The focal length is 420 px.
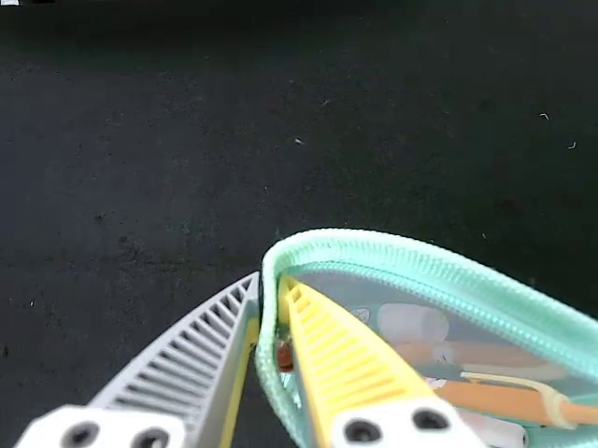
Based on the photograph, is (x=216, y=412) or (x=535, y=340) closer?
(x=216, y=412)

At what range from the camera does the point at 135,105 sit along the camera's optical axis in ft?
1.028

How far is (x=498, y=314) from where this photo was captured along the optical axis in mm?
123

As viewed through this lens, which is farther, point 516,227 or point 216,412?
point 516,227

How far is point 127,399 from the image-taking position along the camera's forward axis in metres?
0.085

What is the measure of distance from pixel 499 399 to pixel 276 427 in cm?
15.8

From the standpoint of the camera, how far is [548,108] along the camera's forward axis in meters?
0.304

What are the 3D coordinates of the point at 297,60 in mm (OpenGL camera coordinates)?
(6, 118, -318)

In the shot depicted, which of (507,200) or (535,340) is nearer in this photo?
(535,340)

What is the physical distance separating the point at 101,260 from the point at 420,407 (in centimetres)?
25.8

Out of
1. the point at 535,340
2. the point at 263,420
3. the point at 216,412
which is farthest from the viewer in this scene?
the point at 263,420

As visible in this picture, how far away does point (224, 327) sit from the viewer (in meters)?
0.109

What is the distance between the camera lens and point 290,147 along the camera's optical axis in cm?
30.2

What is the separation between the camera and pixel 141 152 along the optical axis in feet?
0.999

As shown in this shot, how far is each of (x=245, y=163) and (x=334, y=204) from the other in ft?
0.228

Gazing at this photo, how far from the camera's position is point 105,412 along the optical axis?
7.7cm

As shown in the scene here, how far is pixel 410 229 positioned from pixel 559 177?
109mm

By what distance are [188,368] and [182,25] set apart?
0.987ft

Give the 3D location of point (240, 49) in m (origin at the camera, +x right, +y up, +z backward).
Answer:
(-0.037, 0.128, -0.321)

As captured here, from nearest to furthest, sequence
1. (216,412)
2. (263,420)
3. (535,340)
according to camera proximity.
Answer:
1. (216,412)
2. (535,340)
3. (263,420)

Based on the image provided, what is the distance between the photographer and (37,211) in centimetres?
29.8

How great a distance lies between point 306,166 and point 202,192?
0.245 feet

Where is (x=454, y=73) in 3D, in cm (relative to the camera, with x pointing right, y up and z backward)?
(12.1, 10.6, -31.2)
